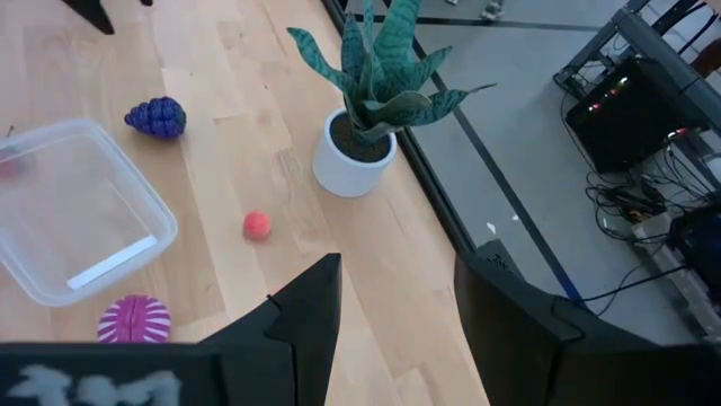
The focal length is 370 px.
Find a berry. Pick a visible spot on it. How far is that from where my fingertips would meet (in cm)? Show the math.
Where the fingertips would meet: pixel (397, 267), depth ~ 10.9 cm
Berry: pixel (156, 117), depth ~ 41.0 cm
Ahead = object depth - fingertip depth = 41.0 - 10.9 = 30.1 cm
Right of the fingertips ~ -24.4 cm
Down from the fingertips ~ -11.7 cm
Total distance = sqrt(ahead**2 + right**2 + down**2) = sqrt(30.1**2 + (-24.4)**2 + (-11.7)**2) = 40.5 cm
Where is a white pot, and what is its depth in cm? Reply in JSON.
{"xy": [349, 176], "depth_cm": 44.7}
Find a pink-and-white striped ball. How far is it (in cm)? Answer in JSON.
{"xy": [136, 319], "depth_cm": 30.9}
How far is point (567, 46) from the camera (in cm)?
289.0
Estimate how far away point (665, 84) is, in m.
1.936
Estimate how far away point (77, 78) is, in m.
0.445
